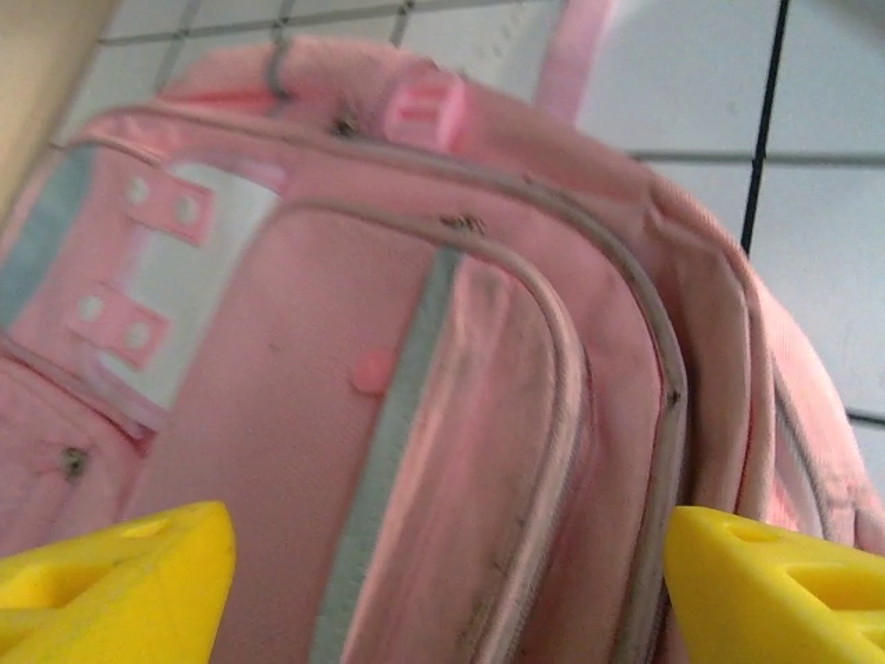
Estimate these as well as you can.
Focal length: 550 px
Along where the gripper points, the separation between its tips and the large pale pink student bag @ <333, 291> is 10.5 cm.
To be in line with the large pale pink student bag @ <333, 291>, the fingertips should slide 3.8 cm left.
